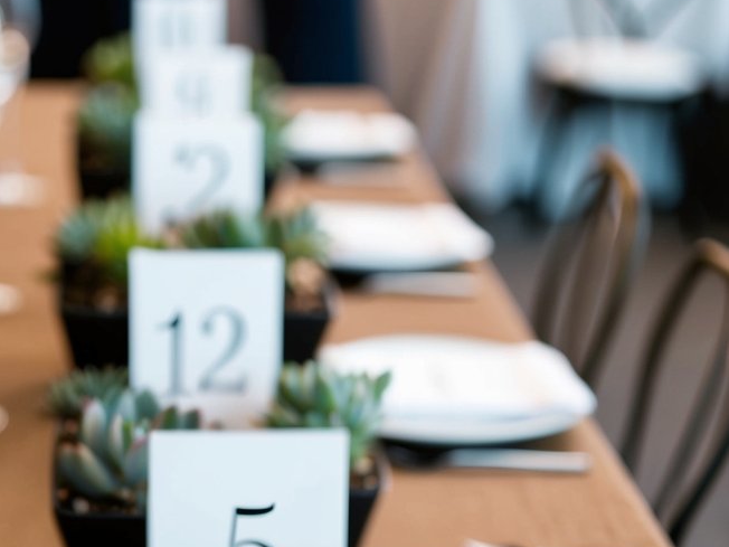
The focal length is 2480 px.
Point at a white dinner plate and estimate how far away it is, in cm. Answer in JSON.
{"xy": [462, 418], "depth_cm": 164.8}
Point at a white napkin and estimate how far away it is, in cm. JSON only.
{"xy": [467, 378], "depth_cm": 172.0}
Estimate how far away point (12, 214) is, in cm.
235.1
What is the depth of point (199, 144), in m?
1.834
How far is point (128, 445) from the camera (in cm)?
131.7
